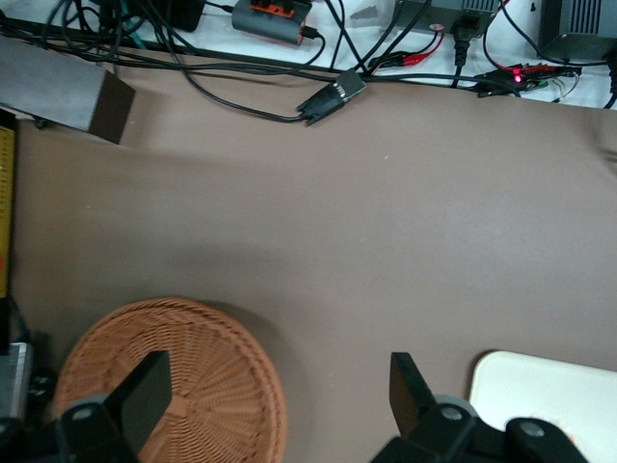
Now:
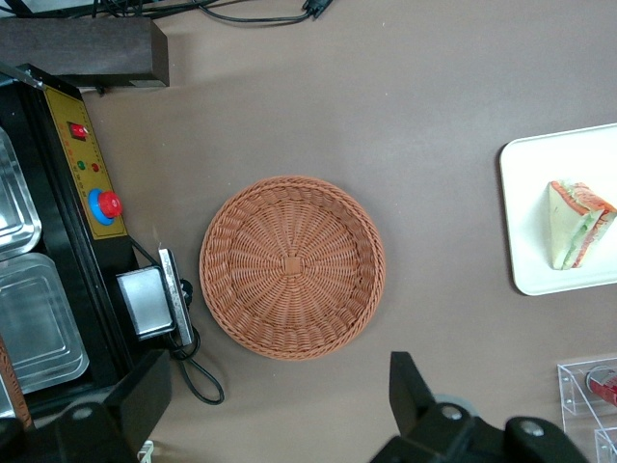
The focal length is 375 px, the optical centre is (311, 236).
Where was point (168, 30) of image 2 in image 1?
[141, 83]
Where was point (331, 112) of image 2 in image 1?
[290, 237]
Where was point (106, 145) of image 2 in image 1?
[26, 185]
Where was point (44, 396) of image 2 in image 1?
out of view
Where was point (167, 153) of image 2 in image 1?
[89, 218]
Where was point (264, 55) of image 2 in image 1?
[236, 146]
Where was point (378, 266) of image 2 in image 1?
[272, 456]
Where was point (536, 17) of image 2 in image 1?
[571, 211]
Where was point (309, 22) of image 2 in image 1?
[300, 127]
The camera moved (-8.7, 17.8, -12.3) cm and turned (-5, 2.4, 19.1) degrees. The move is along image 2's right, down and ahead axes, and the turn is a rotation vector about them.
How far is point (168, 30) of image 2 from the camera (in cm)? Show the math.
In image 1: (141, 83)
Lens distortion: small
Corrected for the turn = (141, 83) rotated by (5, -2.4, -19.1) degrees = (67, 112)
Disparity in x = 67 - 168 = -101 px
Pixels from centre = 67 - 311 = -244 px
Depth = (focal length * move right - pixels from centre * move ahead) / disparity = (375 * (-8.7) - (-244) * (-12.3)) / (-101) = (-3262.5 - 3001.2) / (-101) = -6263.7 / (-101) = 62.0 cm
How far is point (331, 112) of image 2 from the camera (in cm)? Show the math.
In image 1: (290, 237)
Lens distortion: small
Corrected for the turn = (290, 237) rotated by (5, -2.4, -19.1) degrees = (270, 214)
Disparity in y = 214 - 112 = 102 px
Pixels from centre = 214 - 236 = -22 px
Depth = (focal length * move down - pixels from centre * move ahead) / disparity = (375 * 17.8 - (-22) * (-12.3)) / 102 = (6675 - 270.6) / 102 = 6404.4 / 102 = 62.8 cm
